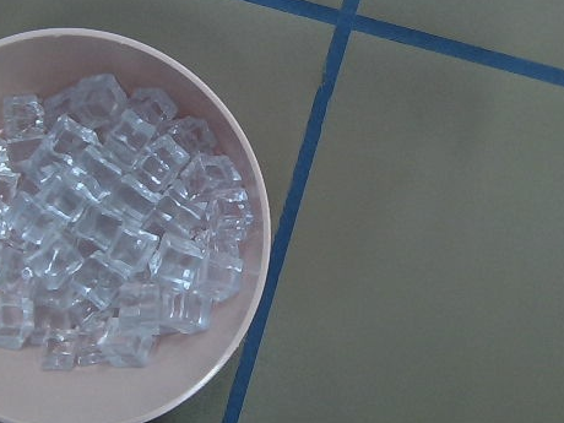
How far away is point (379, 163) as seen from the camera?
0.371 m

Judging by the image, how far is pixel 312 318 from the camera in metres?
0.376

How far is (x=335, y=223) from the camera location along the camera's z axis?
373 millimetres

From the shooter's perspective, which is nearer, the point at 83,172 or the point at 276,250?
the point at 83,172

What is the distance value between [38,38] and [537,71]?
29.9 centimetres

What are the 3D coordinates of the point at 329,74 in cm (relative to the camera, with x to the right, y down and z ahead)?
(3.0, -8.9, 36.7)

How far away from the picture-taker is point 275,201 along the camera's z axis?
0.371m

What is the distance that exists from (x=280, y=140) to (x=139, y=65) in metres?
0.111

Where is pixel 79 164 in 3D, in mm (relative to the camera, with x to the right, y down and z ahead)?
(-114, -26, 310)

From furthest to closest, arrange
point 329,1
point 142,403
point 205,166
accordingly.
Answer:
1. point 329,1
2. point 205,166
3. point 142,403

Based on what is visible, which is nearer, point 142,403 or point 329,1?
point 142,403

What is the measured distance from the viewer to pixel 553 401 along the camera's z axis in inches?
15.11

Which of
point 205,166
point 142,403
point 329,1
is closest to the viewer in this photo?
point 142,403

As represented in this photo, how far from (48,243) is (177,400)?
4.55 inches

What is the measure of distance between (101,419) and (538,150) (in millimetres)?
307

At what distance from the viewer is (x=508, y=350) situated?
1.250 feet

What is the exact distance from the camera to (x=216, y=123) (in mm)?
300

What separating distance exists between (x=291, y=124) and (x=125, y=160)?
11.3cm

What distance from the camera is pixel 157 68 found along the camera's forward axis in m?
0.285

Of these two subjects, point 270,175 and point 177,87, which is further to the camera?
point 270,175

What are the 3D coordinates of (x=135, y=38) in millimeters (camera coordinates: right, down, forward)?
(-96, -113, 362)

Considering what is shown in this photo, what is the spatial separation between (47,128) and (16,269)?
0.084 m

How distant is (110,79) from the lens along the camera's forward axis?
31.4 centimetres
